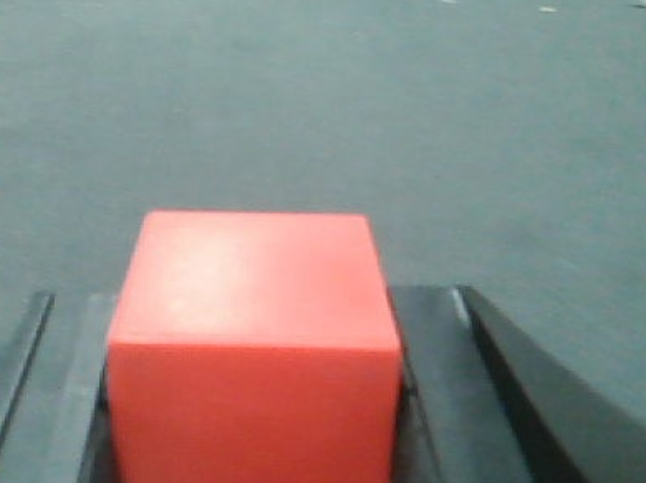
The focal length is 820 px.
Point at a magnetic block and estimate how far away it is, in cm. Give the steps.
Location: (254, 414)
Opposite edges: (106, 377), (403, 377)
Apparent span = 403 - 106 = 297 px
Real span ~ 3.3 cm
Depth = focal length * real span / apparent span = 820 * 3.3 / 297 = 9.1 cm
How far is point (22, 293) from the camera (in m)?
0.442
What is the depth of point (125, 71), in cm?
70.3
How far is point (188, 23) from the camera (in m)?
0.800
